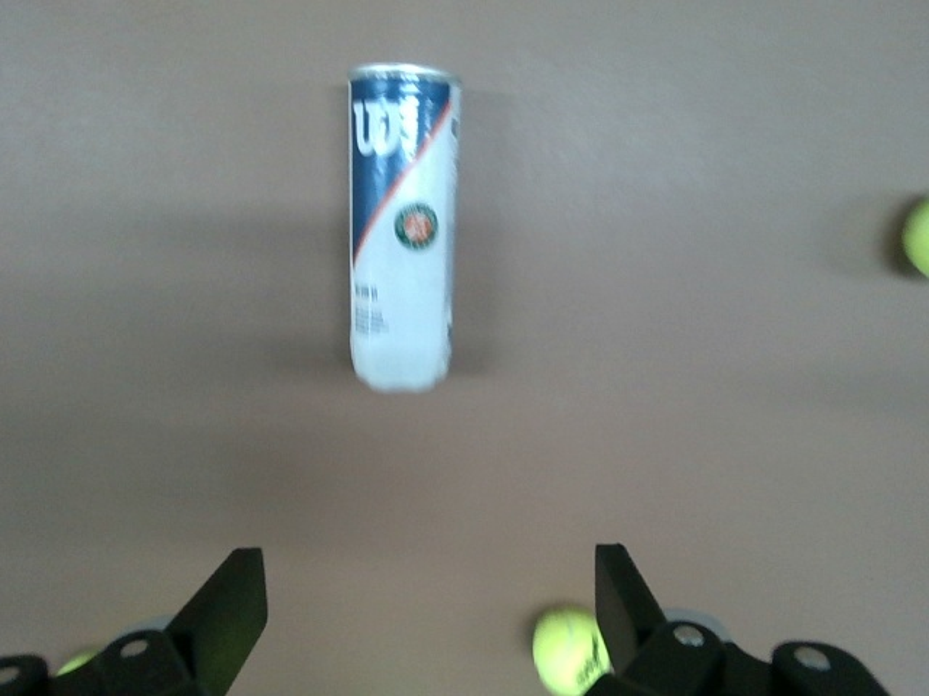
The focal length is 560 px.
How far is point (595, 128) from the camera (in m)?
0.406
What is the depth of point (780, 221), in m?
0.421
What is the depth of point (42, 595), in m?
0.541
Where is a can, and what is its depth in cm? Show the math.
Pixel: (404, 108)
Opposite edges: (404, 64), (404, 390)
Apparent span = 390 - 64 = 326 px
Real span ≈ 20.9 cm
Depth = focal length × real span / apparent span = 560 × 20.9 / 326 = 35.9 cm
